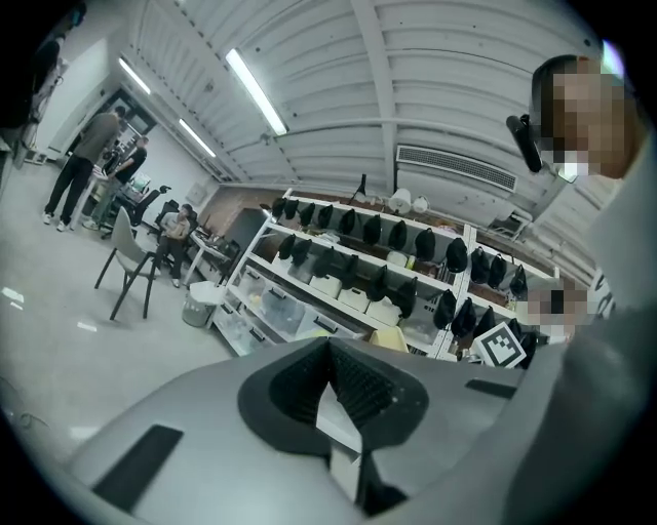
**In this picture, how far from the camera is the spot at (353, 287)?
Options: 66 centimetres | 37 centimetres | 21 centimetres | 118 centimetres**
118 centimetres

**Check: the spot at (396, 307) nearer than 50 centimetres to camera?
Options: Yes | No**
No

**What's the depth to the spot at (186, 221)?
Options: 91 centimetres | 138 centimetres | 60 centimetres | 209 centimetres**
209 centimetres

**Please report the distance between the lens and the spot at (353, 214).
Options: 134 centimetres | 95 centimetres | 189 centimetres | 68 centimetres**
134 centimetres

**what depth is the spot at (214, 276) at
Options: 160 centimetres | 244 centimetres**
244 centimetres

